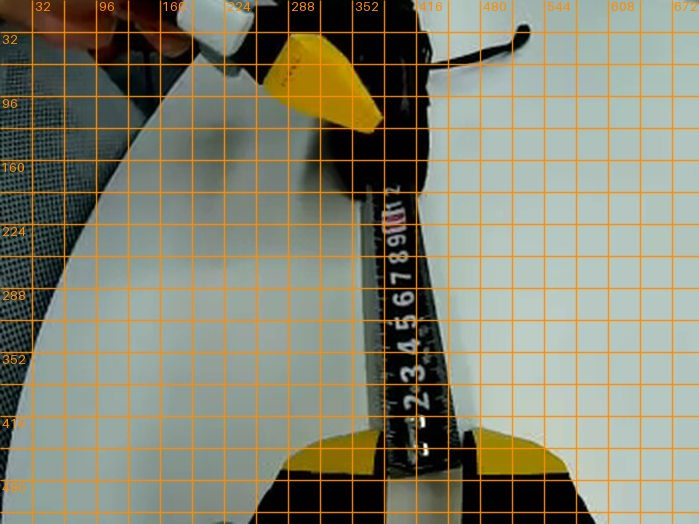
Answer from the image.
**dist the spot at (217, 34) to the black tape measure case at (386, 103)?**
8.0 cm

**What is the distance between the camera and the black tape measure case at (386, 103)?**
17.0 cm

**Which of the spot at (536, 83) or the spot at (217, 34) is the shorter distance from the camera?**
the spot at (217, 34)

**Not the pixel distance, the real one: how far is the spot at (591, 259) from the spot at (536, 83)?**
15.1 cm

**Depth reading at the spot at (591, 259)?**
15.9 cm

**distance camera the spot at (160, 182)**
24.4 cm

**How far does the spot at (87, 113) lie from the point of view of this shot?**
27.2 cm

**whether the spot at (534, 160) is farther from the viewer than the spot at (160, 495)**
yes

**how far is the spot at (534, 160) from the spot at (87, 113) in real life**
32.5 cm

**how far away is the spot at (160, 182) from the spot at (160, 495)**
18.3 cm

